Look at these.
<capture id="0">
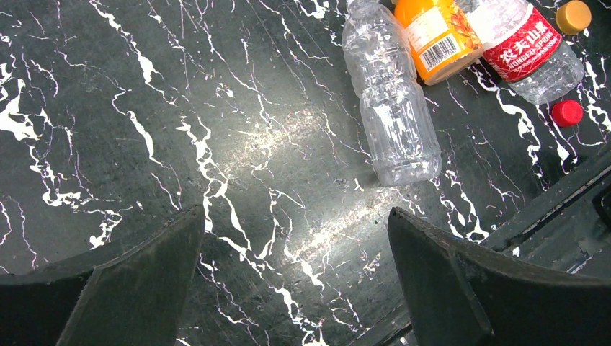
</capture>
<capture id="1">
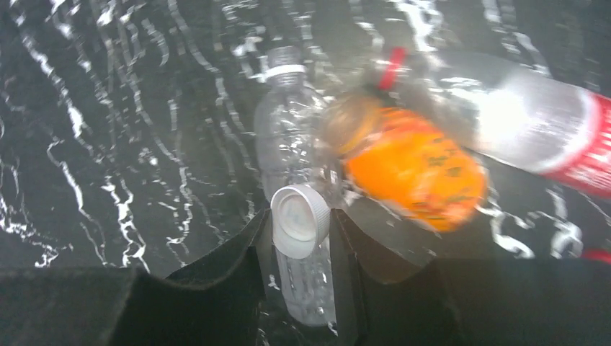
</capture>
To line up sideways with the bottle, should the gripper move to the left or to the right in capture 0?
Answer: right
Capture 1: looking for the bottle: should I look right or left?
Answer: right
